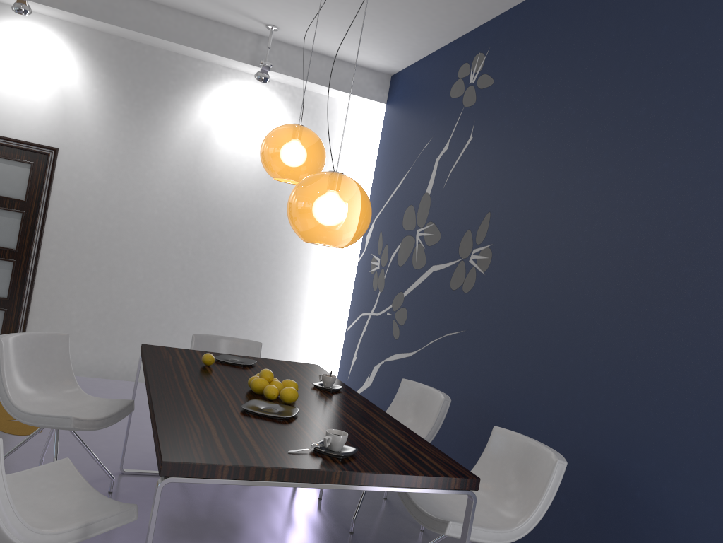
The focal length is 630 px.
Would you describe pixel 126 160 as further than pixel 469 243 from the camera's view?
Yes

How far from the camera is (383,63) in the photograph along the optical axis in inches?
244

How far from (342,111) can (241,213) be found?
154 cm

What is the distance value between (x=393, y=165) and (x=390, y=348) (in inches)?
71.0

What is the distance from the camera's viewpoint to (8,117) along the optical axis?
5.56m

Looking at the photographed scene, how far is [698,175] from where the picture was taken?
2780 mm

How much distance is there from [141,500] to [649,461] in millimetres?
2602

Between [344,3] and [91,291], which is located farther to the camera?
[91,291]

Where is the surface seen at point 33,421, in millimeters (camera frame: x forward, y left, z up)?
(3033, 1589, -727)

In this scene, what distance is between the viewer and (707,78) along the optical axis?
111 inches

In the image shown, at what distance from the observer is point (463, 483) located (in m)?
2.25

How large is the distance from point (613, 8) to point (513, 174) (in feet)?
3.67

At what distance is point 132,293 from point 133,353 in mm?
577

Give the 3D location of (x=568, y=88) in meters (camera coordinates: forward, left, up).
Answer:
(3.74, -1.24, 1.09)

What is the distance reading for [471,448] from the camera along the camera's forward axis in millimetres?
4047

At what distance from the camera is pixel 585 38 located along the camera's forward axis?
3.67m

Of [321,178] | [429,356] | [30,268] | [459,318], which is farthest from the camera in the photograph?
[30,268]

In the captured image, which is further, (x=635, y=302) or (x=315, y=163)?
(x=315, y=163)

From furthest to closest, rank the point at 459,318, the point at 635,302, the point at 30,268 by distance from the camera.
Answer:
the point at 30,268, the point at 459,318, the point at 635,302

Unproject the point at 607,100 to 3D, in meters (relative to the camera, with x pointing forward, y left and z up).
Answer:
(3.41, -1.34, 0.93)

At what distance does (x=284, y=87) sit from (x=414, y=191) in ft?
6.39

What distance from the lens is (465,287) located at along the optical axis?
4.45 metres

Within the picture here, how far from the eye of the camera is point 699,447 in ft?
8.39
